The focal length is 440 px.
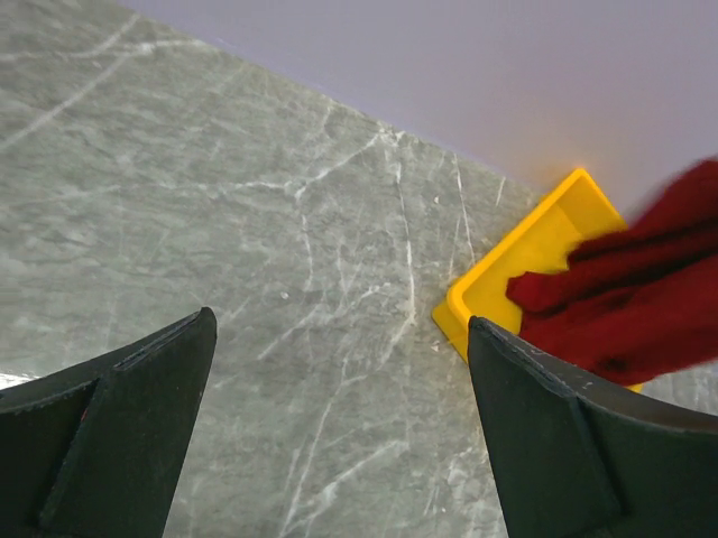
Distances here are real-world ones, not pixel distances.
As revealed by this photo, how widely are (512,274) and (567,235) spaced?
0.16m

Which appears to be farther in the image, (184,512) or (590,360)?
(590,360)

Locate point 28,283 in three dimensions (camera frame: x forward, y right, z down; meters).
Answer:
(0.330, -0.250, 0.008)

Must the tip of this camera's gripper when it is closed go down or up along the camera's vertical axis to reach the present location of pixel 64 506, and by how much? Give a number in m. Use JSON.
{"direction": "down", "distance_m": 0.023}

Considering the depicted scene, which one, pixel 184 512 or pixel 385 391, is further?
pixel 385 391

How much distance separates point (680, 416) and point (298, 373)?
35.5 cm

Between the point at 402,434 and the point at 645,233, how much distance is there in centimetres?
32.5

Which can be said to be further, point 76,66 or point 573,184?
point 573,184

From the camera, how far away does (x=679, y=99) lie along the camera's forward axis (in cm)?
52.4

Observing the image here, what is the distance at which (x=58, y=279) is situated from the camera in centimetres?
34.0

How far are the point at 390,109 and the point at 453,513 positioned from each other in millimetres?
472

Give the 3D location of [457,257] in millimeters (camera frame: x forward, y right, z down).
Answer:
(549, 125, -18)

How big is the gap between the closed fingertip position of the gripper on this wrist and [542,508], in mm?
81

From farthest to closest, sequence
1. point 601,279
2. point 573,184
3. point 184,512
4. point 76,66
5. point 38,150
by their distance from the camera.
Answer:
point 573,184 > point 601,279 > point 76,66 > point 38,150 > point 184,512

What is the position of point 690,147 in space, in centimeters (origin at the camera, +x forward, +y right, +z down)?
(59.2, 45.4, -17.0)

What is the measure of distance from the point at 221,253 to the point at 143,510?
1.067 ft

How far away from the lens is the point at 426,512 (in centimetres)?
40.9

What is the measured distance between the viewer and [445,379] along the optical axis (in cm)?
47.5

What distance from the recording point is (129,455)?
0.312 ft

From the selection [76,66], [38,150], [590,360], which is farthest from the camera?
[590,360]

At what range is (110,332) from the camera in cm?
34.4

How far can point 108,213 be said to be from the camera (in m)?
0.38

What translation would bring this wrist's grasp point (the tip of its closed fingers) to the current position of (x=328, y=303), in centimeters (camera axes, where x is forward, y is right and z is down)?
(29.3, -2.3, 1.4)

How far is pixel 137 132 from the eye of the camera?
41.4 centimetres

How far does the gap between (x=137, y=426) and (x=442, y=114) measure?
1.822 ft

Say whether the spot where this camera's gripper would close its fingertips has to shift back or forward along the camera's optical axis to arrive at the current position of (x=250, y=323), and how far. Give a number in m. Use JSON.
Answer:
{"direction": "forward", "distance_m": 0.249}

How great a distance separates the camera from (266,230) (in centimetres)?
44.0
